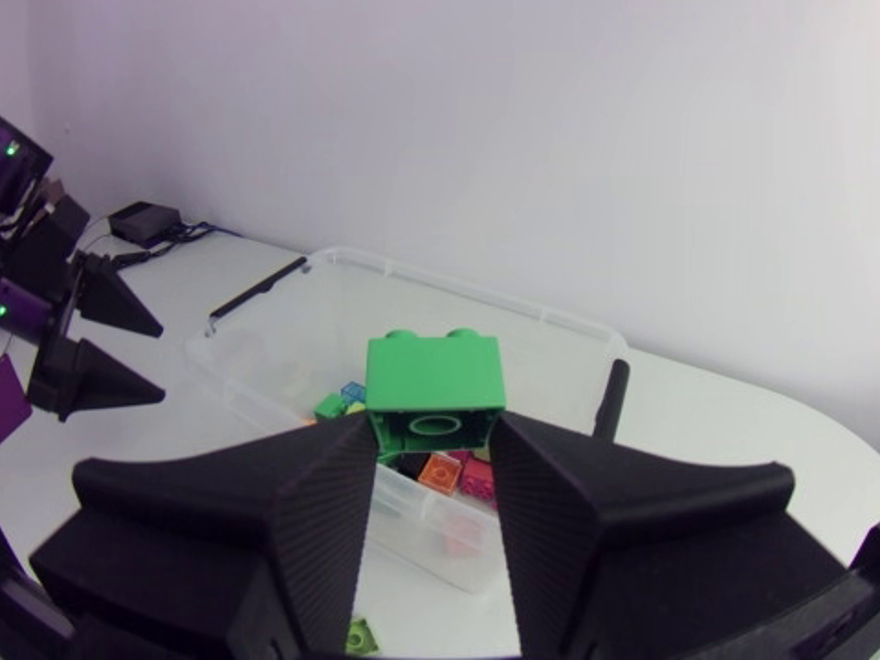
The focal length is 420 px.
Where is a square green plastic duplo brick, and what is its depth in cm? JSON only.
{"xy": [433, 374], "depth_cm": 9.1}
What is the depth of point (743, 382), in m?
0.510
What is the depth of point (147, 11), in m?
0.615
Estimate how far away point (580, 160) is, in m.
0.478
